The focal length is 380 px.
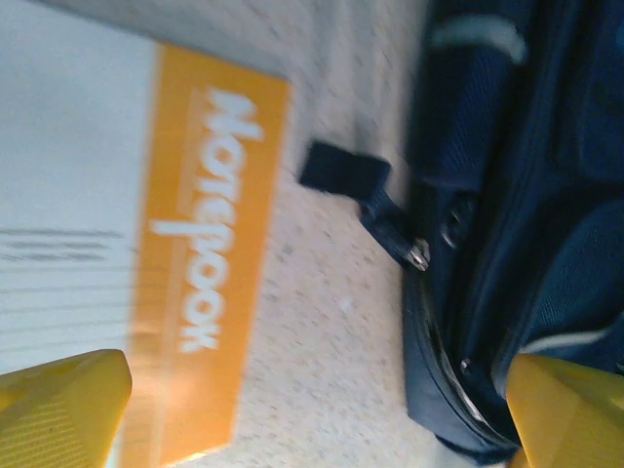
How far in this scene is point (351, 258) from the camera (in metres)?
0.236

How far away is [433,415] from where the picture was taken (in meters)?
0.286

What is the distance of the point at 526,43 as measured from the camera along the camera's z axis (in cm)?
19.4

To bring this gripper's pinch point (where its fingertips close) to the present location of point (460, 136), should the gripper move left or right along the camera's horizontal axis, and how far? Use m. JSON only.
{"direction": "right", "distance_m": 0.077}

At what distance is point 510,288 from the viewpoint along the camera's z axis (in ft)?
0.778

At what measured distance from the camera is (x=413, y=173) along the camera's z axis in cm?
22.4

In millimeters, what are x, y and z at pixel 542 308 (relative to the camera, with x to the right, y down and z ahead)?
(147, 48, 240)

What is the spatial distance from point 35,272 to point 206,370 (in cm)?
9.3

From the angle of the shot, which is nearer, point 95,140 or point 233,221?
point 95,140

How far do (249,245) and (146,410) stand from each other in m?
0.094

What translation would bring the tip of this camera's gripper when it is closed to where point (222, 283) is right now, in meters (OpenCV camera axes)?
(-0.045, -0.010, 0.095)

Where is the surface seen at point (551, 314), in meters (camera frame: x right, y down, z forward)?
(0.159, 0.054, 0.249)

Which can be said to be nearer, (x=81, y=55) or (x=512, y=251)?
(x=81, y=55)

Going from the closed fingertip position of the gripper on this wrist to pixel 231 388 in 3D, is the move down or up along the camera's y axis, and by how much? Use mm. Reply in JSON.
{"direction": "down", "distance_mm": 52}

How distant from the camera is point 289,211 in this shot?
19.9 cm

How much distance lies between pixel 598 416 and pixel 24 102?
0.175m

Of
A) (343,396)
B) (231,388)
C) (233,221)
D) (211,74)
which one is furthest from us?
(343,396)

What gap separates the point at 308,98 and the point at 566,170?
0.519ft

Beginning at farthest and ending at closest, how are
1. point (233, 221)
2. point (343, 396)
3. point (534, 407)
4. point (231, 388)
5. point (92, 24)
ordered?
1. point (343, 396)
2. point (231, 388)
3. point (233, 221)
4. point (92, 24)
5. point (534, 407)

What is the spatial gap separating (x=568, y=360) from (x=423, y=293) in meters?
0.161

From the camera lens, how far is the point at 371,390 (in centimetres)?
28.8

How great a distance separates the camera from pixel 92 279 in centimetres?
15.3

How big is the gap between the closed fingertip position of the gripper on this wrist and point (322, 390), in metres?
0.177

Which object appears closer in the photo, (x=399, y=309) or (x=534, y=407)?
(x=534, y=407)

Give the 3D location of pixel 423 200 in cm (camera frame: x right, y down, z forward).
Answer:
(6.5, -1.9, 22.2)

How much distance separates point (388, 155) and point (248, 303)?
12.0 cm

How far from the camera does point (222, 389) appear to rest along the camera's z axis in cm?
20.6
